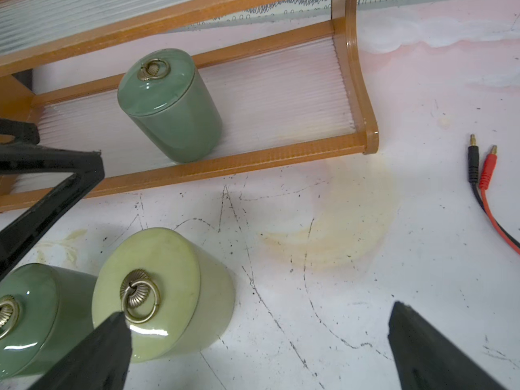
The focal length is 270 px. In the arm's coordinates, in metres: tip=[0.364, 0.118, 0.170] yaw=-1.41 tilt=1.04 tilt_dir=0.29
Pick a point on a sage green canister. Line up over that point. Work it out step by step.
Sage green canister: pixel (163, 95)
Going straight down, the gripper lands at: (299, 341)
Offset right in the image: about -0.096 m
Offset up in the image: about 0.169 m
Image right, in the arm's axes = (cos(yaw), sin(yaw)) = (cos(-1.41), sin(-1.41)) = (0.160, -0.987)
Image up, in the arm's axes = (-sin(yaw), cos(yaw)) = (0.987, 0.160)
Move = offset right * image right + offset up * image up = -0.096 * (0.160, -0.987) + 0.169 * (0.987, 0.160) = (0.151, 0.122) m
Goal = tip + move = (0.364, 0.118) + (0.151, 0.122) = (0.515, 0.240) m
Distance to move = sqrt(0.151^2 + 0.122^2) = 0.194 m
Lined up already (within 0.02 m)? 0.194 >= 0.02, so no
